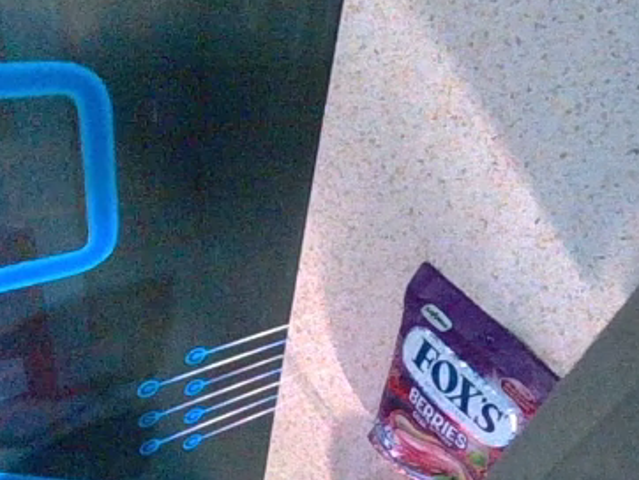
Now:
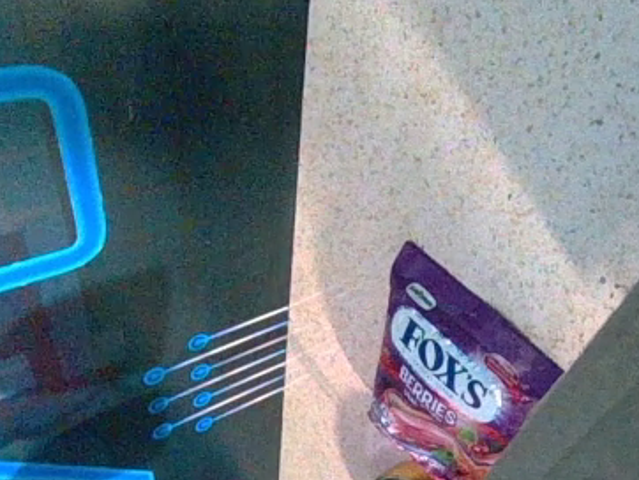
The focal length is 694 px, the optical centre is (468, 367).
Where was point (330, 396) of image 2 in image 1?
[325, 418]
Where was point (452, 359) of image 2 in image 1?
[467, 381]
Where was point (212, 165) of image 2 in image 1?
[229, 175]
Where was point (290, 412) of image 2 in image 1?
[279, 433]
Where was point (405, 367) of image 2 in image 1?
[415, 389]
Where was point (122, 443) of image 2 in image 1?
[108, 457]
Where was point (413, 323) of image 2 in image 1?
[427, 344]
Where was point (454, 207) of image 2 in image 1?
[477, 230]
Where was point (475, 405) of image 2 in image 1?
[489, 428]
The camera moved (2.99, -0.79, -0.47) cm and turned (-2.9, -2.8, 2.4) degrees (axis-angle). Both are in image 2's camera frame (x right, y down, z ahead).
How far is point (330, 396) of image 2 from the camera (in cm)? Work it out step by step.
Same point in image 1: (325, 418)
Lens distortion: small
Without the rotation = (325, 418) rotated by (2.9, 2.8, -2.4) degrees = (362, 388)
Shift in x = 362 - 330 = 32 px
Pixels from centre = 362 - 468 = -106 px
Depth = (focal length · move right - pixels from centre · move ahead) / shift = (694 · 2.99 - (-106) · (-0.47)) / 32 = (2075.06 - 49.82) / 32 = 2025.24 / 32 = 63.3 cm
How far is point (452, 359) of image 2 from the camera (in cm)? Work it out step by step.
Same point in image 1: (467, 381)
Lens distortion: small
Without the rotation = (467, 381) rotated by (2.9, 2.8, -2.4) degrees = (501, 345)
Shift in x = 501 - 452 = 49 px
Pixels from centre = 501 - 468 = 33 px
Depth = (focal length · move right - pixels from centre · move ahead) / shift = (694 · 2.99 - 33 · (-0.47)) / 49 = (2075.06 - (-15.51)) / 49 = 2090.57 / 49 = 42.7 cm
